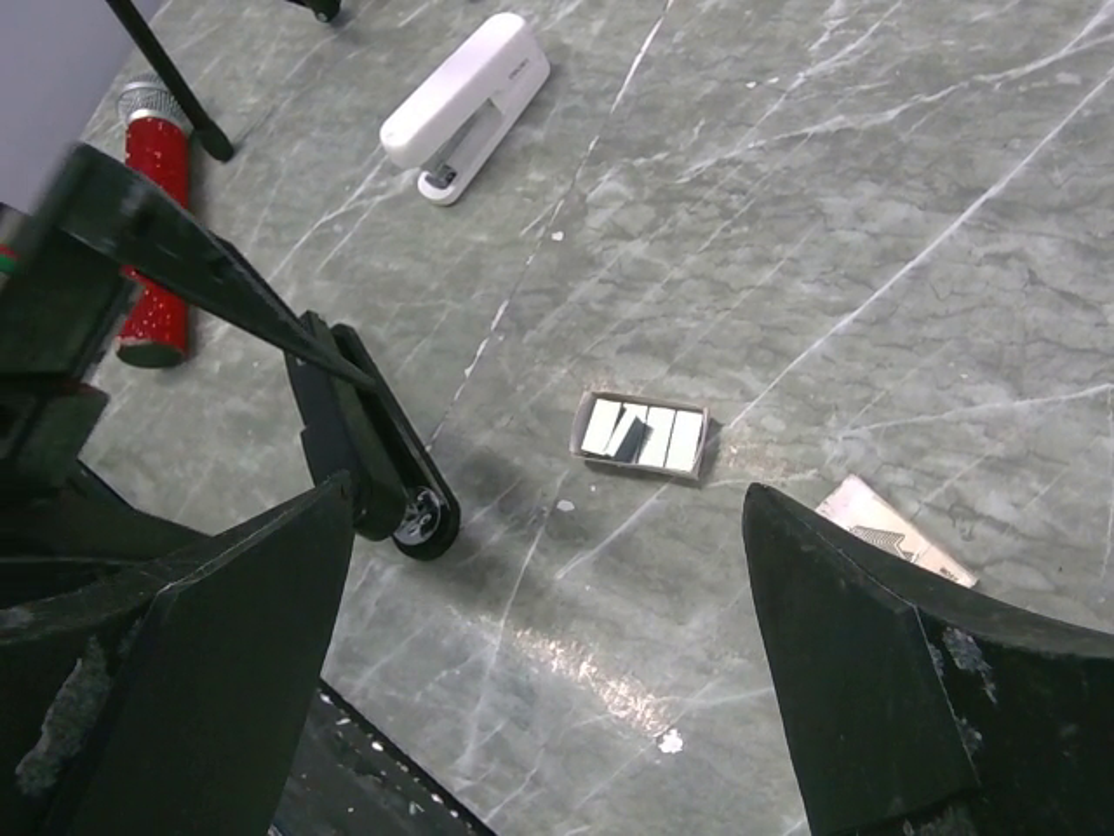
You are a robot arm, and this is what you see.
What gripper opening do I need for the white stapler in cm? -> 4.9
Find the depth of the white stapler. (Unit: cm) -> 36.1
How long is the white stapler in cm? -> 9.8
